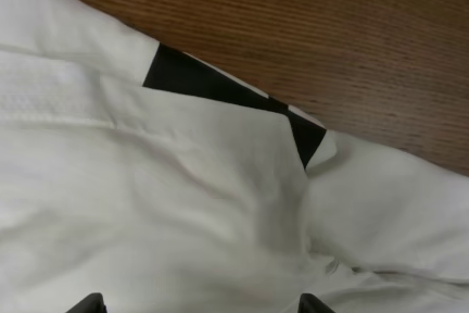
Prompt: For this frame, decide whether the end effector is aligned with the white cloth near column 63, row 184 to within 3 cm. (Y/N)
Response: N.

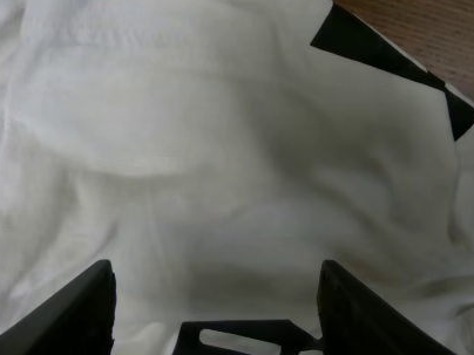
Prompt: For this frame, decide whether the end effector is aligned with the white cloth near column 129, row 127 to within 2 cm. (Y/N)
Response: N.

